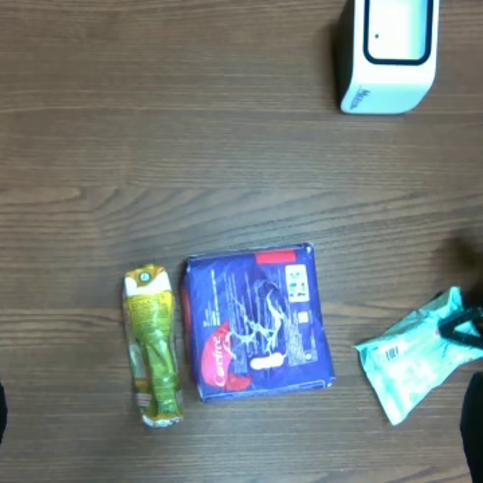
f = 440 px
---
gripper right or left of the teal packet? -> left
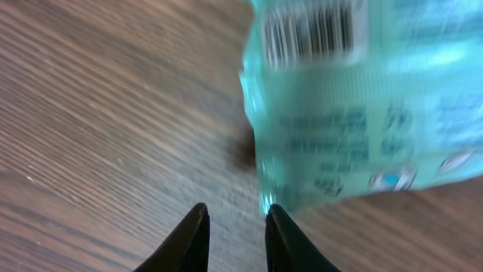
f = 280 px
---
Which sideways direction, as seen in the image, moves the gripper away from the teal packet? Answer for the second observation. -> left
